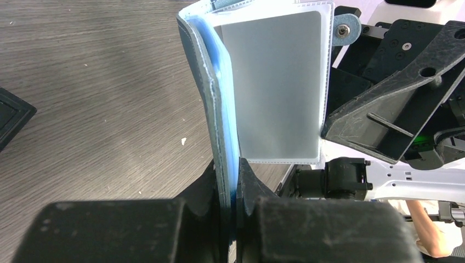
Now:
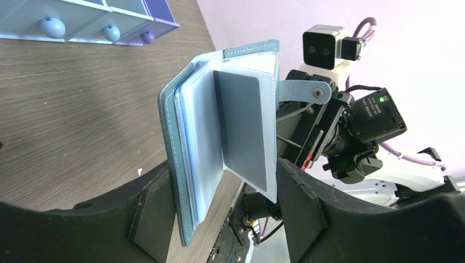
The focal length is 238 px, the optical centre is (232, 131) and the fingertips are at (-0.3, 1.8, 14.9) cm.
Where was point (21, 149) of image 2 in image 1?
[61, 114]
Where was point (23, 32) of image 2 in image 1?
out of view
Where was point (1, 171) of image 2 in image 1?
[42, 135]
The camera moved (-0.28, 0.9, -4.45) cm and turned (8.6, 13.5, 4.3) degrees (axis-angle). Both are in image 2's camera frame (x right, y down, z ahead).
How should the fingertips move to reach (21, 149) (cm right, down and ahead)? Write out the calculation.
Same point in image 1: (61, 114)
Lens distortion: small
Without the rotation = (61, 114) rotated by (-8.6, -13.5, -4.3) degrees = (-45, 169)
Shift in x = -45 - 21 = -66 px
Pixels from centre = -45 - 232 = -277 px
Depth = (focal length * move right - pixels from centre * move ahead) / shift = (238 * (-0.28) - (-277) * (-4.45)) / (-66) = (-66.64 - 1232.65) / (-66) = -1299.29 / (-66) = 19.7 cm
Right of the camera ~ -17.8 cm
Down from the camera ~ 1.5 cm
From the fingertips = (right, down, depth) - fingertips = (-17.8, 1.5, 19.7) - (-0.3, 1.8, 14.9) = (-17.5, -0.3, 4.8) cm
Between the fingers? no
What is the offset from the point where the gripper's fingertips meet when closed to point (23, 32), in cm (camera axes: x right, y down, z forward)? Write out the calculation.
Same point in image 1: out of view, so can't triangulate
Depth by eye ~ 21.7 cm
Right of the camera ~ -19.3 cm
Down from the camera ~ -9.2 cm
From the fingertips = (right, down, depth) - fingertips = (-19.3, -9.2, 21.7) - (-0.3, 1.8, 14.9) = (-19.0, -11.0, 6.8) cm
Between the fingers? no
